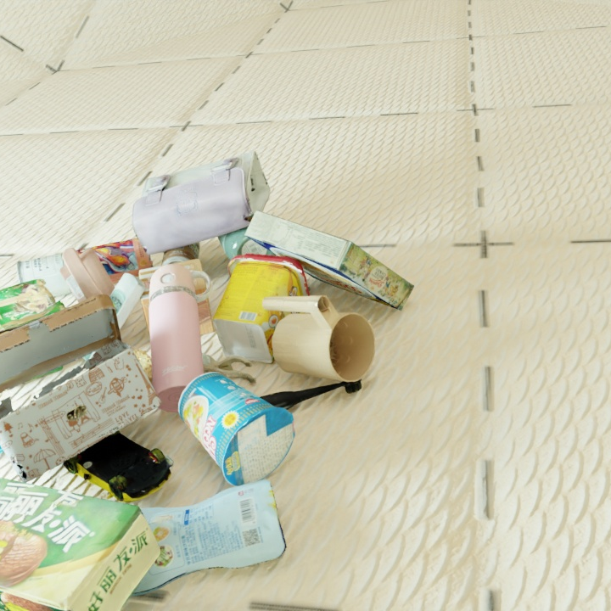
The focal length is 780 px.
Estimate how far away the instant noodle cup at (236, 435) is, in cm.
86.0
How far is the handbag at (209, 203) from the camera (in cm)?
124.8
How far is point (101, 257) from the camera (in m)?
1.244
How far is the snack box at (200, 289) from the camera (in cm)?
114.1
